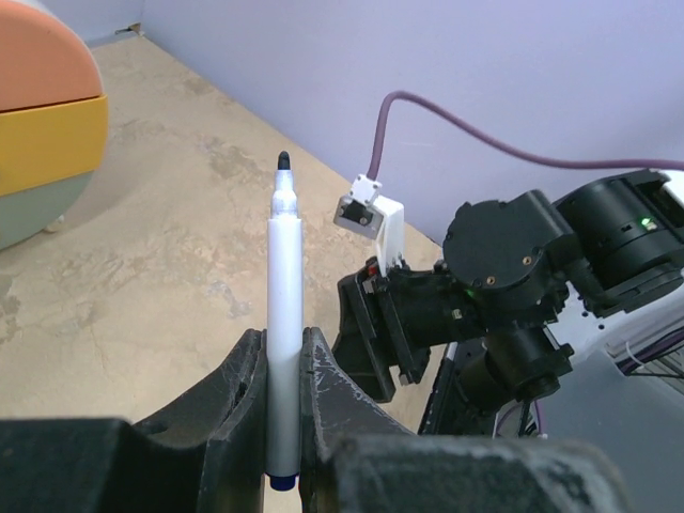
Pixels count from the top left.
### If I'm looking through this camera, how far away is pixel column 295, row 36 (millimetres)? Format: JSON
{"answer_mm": 727}

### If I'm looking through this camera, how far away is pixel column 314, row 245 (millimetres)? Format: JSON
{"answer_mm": 647}

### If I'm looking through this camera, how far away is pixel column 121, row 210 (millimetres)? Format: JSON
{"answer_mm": 529}

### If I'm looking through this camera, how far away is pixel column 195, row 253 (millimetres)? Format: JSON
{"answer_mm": 539}

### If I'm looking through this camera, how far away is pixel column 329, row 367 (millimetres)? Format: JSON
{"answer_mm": 108}

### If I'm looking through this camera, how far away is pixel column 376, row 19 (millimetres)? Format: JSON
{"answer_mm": 674}

